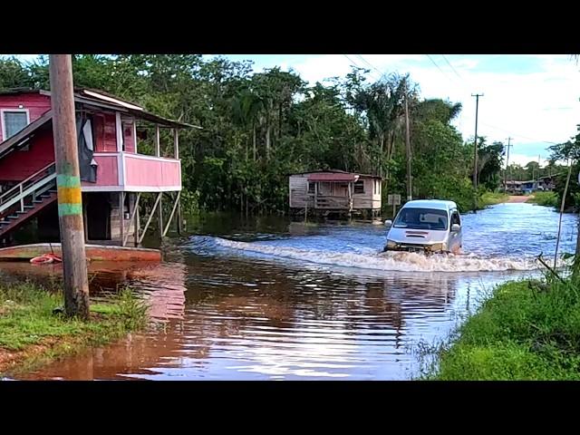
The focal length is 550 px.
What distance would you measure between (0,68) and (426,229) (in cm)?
2522

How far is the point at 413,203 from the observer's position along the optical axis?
49.6 ft

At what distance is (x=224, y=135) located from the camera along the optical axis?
135 ft

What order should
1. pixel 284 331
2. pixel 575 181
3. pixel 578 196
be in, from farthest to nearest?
pixel 575 181 > pixel 578 196 > pixel 284 331

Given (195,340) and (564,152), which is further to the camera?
(564,152)

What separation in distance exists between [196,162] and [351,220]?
530 inches

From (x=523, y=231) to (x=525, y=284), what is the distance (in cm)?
1994

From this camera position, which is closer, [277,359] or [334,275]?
[277,359]

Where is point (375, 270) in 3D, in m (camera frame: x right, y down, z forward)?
(2.23, 1.38, 14.23)

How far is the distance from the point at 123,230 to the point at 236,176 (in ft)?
79.8

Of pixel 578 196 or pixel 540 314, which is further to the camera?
pixel 578 196

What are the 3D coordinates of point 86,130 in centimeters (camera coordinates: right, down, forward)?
(-608, -259, 1630)

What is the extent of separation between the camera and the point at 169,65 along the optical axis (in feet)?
126

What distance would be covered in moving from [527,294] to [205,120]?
34.6 m

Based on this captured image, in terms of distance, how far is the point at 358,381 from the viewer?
2.28 metres

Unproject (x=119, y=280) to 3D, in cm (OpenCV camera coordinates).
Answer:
(-385, 142, 1229)

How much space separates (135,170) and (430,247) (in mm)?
8746

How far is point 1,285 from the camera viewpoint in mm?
10898

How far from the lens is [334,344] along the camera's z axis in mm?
6973

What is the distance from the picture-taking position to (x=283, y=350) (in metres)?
6.67

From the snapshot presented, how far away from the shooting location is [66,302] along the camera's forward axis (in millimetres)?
7316

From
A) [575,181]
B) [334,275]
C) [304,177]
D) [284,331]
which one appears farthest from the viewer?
[304,177]

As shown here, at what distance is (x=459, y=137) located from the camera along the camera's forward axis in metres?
46.9
